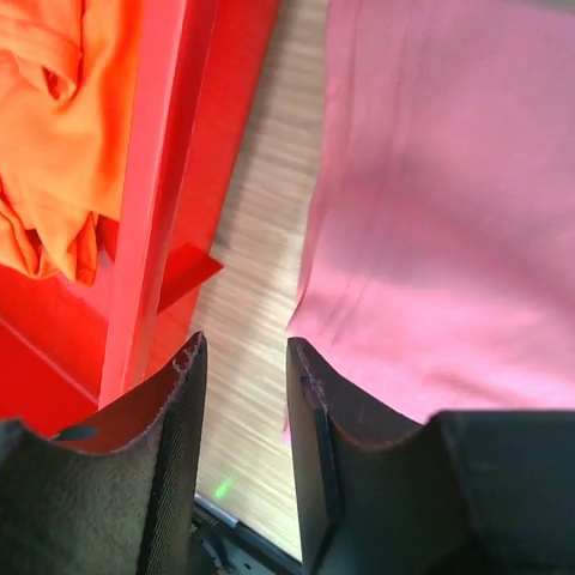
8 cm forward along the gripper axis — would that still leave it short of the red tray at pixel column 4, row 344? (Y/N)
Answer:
Y
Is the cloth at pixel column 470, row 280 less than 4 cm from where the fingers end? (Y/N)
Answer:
N
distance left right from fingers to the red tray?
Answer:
left: 21.2 cm
